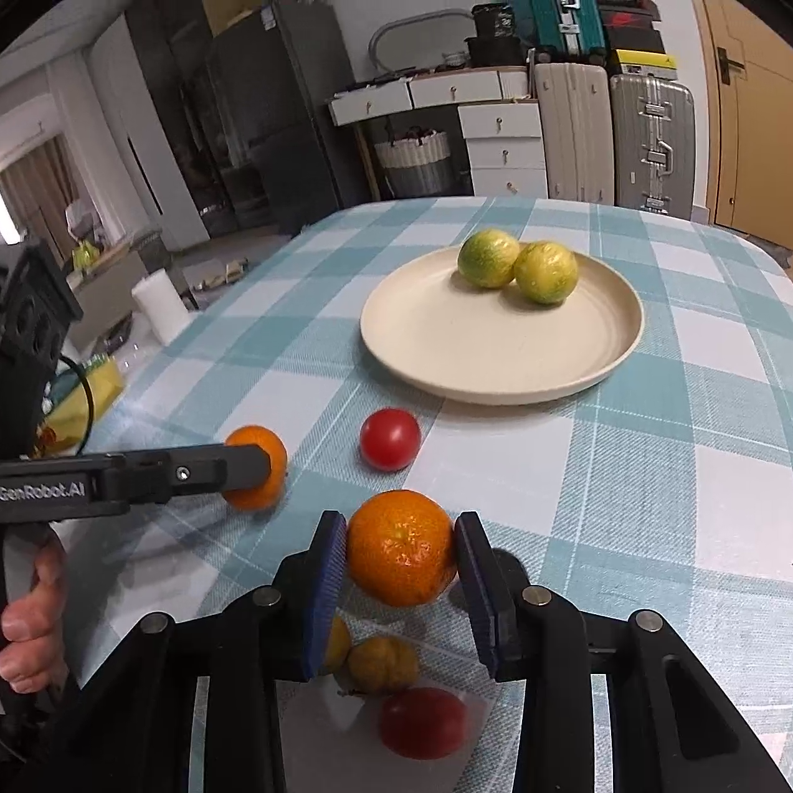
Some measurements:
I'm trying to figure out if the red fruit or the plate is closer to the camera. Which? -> Pretty sure it's the red fruit.
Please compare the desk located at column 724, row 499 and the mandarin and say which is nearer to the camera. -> the mandarin
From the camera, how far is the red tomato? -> 19.4 centimetres from the camera.
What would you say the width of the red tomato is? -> I'd put it at 3.2 centimetres.
